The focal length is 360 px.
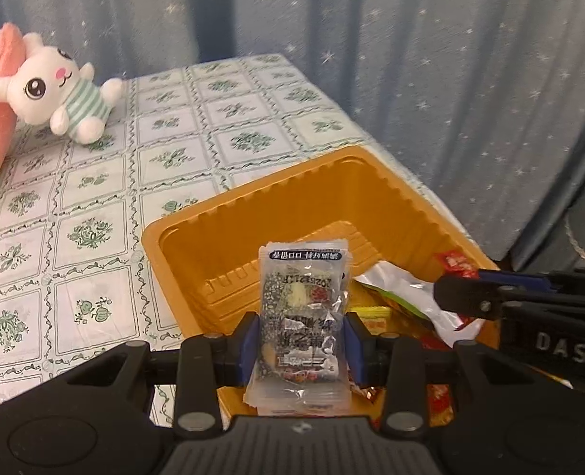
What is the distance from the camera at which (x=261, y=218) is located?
298 mm

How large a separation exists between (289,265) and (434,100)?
750mm

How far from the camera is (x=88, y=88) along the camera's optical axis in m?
0.40

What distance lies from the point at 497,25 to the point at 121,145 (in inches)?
33.83

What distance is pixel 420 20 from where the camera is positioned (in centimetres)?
61.2

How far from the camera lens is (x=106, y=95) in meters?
0.42

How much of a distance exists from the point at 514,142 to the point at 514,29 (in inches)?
14.70

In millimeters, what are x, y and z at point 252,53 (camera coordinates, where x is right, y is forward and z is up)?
(-83, 661, 378)

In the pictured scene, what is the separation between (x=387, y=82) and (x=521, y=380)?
79.3 cm

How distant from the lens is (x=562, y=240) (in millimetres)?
937

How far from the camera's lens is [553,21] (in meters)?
0.61

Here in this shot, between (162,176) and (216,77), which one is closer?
(162,176)

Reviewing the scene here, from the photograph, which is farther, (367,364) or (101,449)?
(367,364)

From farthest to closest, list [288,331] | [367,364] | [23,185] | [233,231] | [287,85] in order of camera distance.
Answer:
[287,85] > [23,185] > [233,231] > [288,331] > [367,364]

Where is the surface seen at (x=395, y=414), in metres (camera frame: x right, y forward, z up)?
(0.020, 0.062, -0.035)

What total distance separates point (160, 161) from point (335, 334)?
13.14 inches

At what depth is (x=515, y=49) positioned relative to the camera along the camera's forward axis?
0.71 meters

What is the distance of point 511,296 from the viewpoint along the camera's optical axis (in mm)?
133

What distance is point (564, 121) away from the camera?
780 mm

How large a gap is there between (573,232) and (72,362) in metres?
1.28

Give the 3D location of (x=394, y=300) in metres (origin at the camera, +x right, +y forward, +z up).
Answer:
(0.081, 0.272, -0.051)

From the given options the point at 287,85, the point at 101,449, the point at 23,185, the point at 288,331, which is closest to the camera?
the point at 101,449

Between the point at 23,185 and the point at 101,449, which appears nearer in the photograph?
the point at 101,449
